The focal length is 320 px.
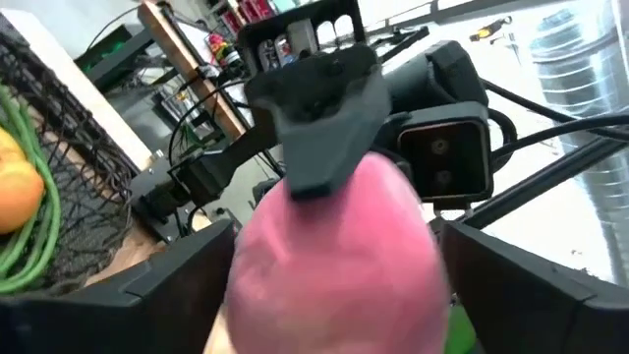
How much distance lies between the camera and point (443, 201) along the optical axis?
19.2cm

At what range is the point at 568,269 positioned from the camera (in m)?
0.070

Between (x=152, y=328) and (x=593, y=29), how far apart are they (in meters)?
2.648

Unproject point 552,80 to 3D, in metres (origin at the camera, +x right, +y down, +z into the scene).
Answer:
(1.605, -0.674, 2.137)

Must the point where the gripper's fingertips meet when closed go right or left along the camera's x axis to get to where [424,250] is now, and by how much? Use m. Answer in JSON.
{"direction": "right", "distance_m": 0.020}

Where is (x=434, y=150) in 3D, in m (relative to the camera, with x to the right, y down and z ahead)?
(0.068, -0.016, 0.184)

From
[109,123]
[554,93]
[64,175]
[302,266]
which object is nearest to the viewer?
[302,266]

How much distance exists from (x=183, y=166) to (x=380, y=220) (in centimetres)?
50.3

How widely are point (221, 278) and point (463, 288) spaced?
7.1 cm

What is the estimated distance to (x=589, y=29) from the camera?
1886 millimetres

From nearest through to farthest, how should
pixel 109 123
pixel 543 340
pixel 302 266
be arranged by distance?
pixel 543 340, pixel 302 266, pixel 109 123

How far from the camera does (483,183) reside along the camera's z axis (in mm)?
180

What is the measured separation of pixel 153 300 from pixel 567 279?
84 mm

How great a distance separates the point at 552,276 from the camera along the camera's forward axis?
0.066 m

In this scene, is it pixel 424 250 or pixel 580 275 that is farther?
pixel 424 250

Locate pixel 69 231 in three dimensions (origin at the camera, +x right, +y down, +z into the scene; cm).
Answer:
(-27.9, 5.9, 35.4)

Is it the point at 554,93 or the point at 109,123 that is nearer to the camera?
the point at 109,123

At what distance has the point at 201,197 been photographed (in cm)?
54.5

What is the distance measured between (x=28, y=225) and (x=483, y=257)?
1.330 feet

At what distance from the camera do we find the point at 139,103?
2.175 meters

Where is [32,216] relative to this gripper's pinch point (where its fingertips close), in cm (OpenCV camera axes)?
(-29.9, 1.9, 21.1)

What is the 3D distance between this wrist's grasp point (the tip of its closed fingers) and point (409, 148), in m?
0.099

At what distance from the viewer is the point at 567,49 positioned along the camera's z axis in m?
1.993

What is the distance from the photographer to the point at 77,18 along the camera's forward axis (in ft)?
7.857

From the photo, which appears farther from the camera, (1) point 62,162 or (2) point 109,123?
(2) point 109,123

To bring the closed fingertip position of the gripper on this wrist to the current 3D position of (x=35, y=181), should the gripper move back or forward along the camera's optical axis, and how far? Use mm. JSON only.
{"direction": "forward", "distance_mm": 217}

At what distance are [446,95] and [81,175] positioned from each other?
0.438 m
